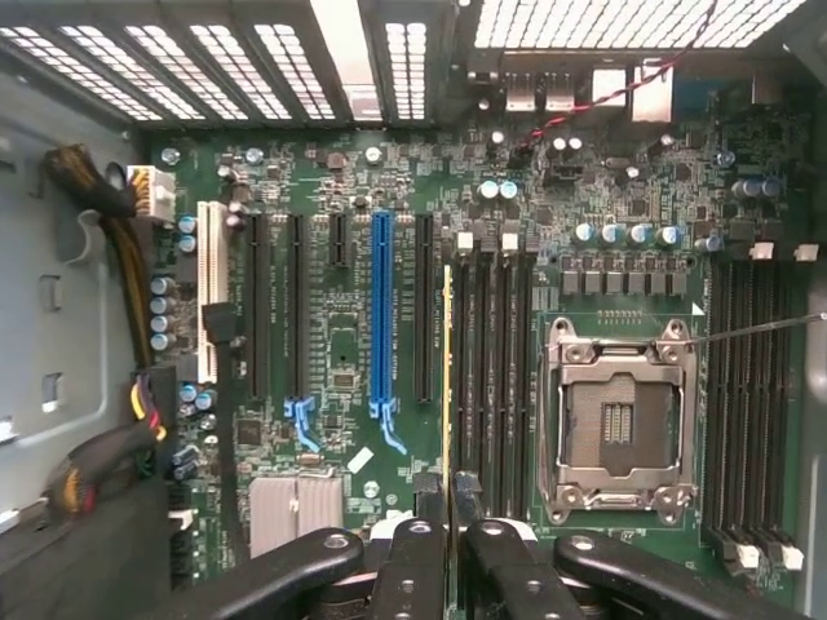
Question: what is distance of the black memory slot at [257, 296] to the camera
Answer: It's 244 millimeters away.

